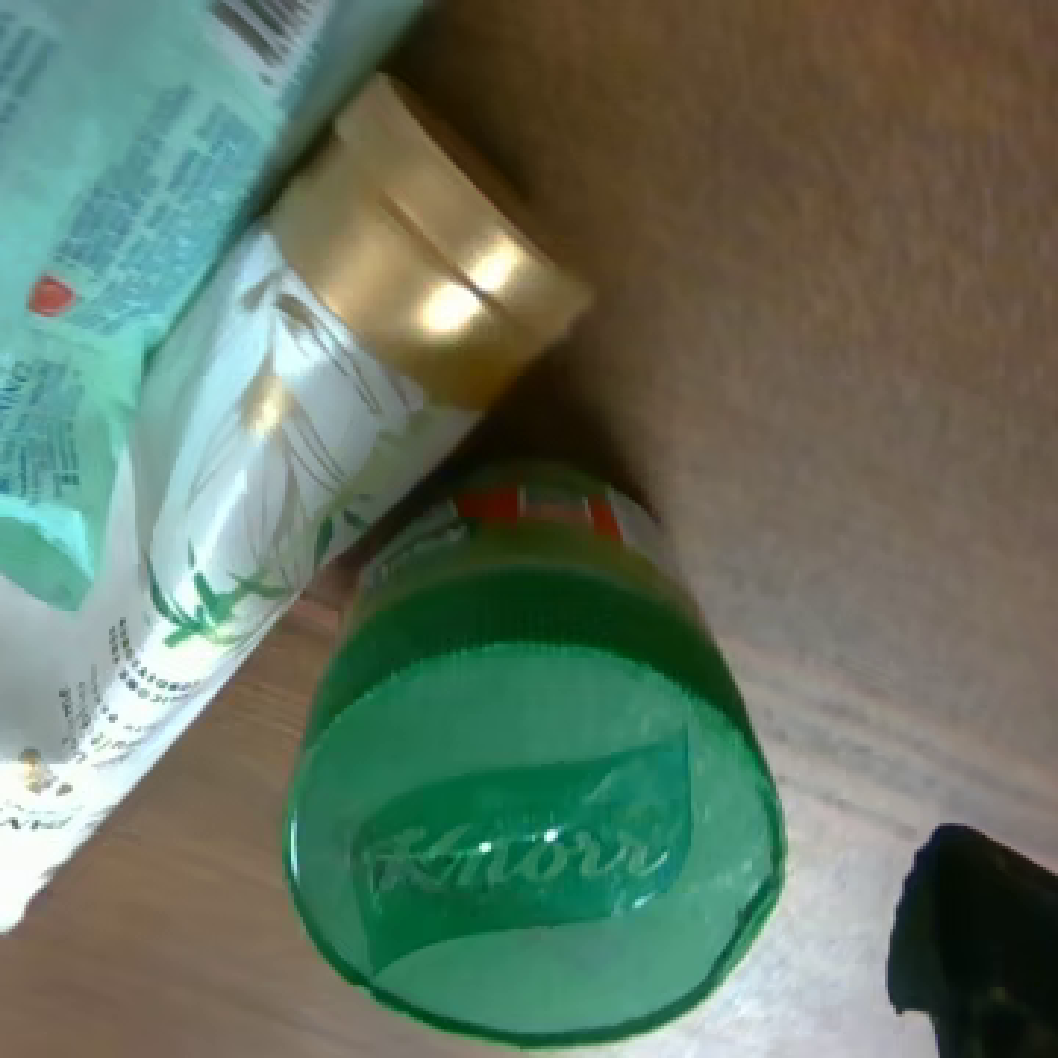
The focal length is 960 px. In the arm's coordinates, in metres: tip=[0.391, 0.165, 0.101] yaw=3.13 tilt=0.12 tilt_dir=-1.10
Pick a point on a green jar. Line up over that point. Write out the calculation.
Green jar: at (536, 818)
Going straight down, the gripper lands at: (426, 734)
Error right in the image ≈ 0.014 m
Error up in the image ≈ -0.011 m
Image right, in the arm's axes = (cos(yaw), sin(yaw)) = (cos(3.13), sin(3.13)) = (-1.000, 0.012)
Image up, in the arm's axes = (-sin(yaw), cos(yaw)) = (-0.012, -1.000)
Move = error right × image right + error up × image up = 0.014 × (-1.000, 0.012) + (-0.011) × (-0.012, -1.000) = (-0.014, 0.011) m
Goal = tip + move = (0.391, 0.165) + (-0.014, 0.011) = (0.377, 0.176) m
Length of the move = √((-0.014)² + 0.011²) = 0.018 m
Already lined up (within 0.02 m)? 0.018 < 0.02, so yes
